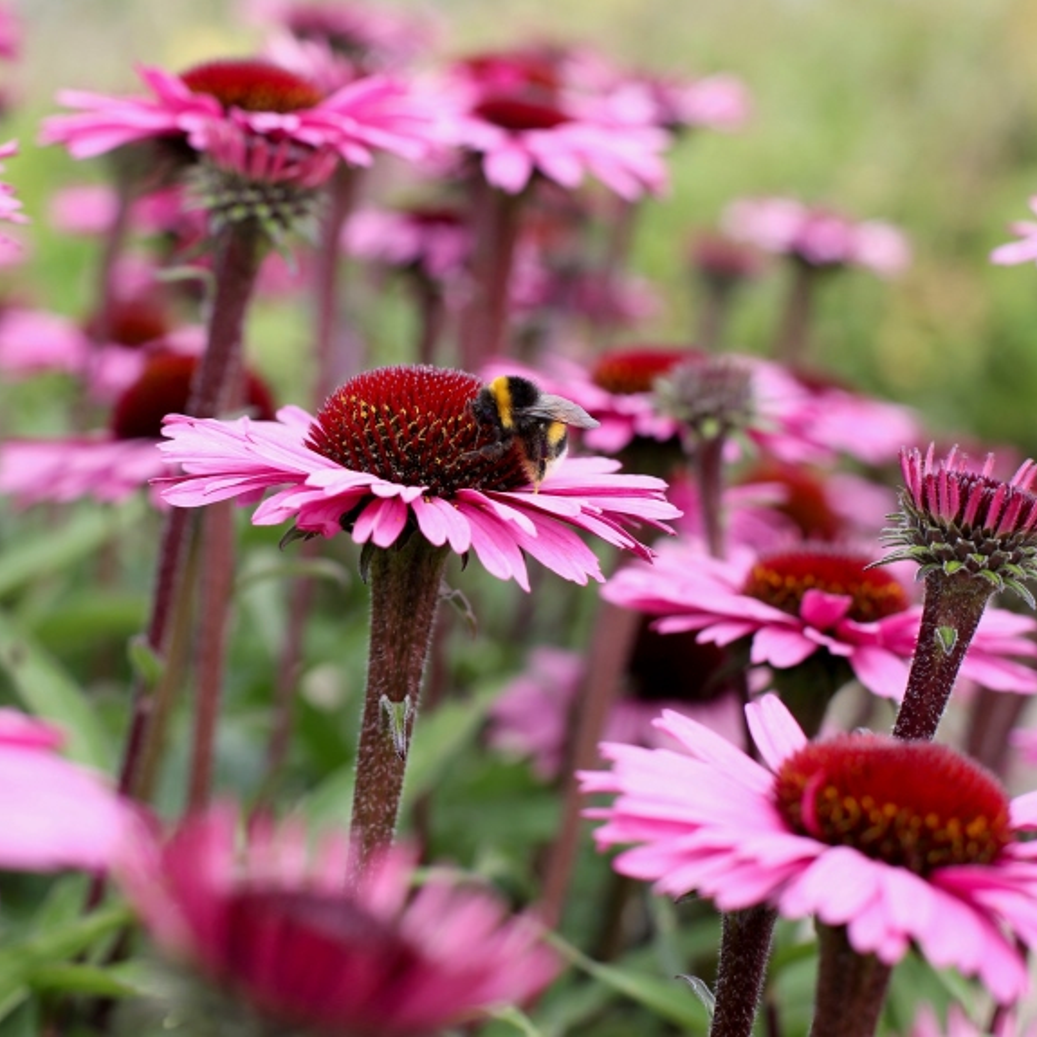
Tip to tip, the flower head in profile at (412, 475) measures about 8.9 centimeters.
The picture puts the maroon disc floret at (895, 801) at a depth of 34.3 centimeters.
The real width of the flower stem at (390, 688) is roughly 0.9 centimeters.
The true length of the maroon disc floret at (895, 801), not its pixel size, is 3.6 centimeters.
